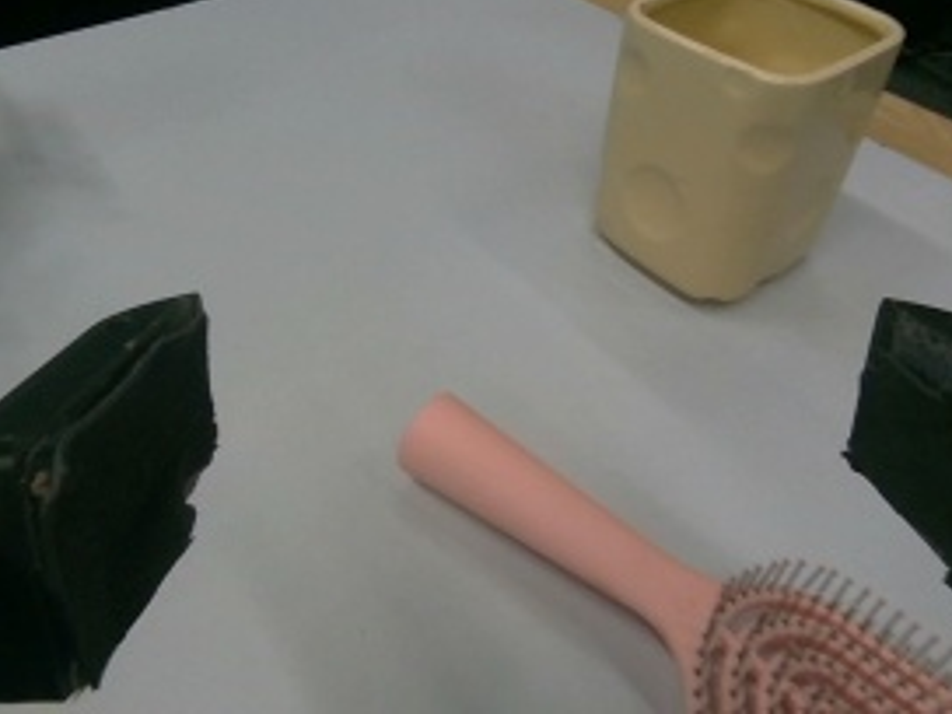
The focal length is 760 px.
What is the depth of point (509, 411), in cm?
28.5
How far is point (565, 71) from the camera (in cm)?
47.4
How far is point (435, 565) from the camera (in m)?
0.242
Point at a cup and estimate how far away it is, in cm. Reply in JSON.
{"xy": [736, 131], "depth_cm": 26.2}
